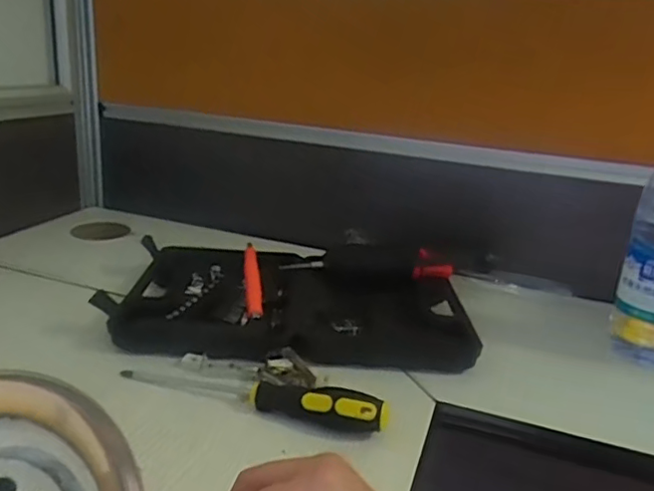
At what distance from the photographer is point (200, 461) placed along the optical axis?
0.420 meters

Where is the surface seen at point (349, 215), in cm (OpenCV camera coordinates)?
(3.1, -4.1, 81.0)

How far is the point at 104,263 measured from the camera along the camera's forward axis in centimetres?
71.7

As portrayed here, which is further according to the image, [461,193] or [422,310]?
[461,193]

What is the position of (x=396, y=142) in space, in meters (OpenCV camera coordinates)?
(0.085, -0.126, 0.725)

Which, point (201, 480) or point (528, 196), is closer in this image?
point (201, 480)

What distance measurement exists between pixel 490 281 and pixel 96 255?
491mm

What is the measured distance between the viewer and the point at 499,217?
0.698m

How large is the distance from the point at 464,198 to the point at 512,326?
0.164m

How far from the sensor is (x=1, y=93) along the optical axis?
780 millimetres

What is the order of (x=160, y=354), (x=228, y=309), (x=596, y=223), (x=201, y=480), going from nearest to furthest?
(x=201, y=480), (x=160, y=354), (x=228, y=309), (x=596, y=223)

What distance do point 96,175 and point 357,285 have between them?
512 mm

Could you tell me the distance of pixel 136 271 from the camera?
2.292 ft

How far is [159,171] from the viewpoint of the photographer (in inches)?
35.21

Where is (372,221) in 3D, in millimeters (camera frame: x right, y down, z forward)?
(61, -32, 790)

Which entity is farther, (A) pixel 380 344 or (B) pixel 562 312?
(B) pixel 562 312

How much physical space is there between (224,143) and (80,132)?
252 mm

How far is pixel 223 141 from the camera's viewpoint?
820 mm

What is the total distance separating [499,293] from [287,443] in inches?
14.84

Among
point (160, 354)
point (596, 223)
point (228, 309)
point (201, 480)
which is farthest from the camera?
point (596, 223)

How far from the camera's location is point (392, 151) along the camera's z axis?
0.734 metres

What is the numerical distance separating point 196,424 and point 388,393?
0.165 m

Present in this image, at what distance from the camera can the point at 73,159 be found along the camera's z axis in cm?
90.9
